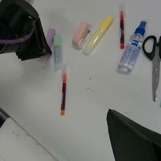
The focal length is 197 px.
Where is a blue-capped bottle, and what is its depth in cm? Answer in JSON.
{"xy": [131, 48], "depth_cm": 43.8}
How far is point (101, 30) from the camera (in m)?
0.516
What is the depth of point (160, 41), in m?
0.437
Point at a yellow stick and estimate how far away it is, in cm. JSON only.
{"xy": [98, 35], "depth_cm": 51.6}
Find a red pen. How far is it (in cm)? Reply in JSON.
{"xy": [63, 91], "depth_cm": 51.4}
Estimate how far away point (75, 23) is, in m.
0.586
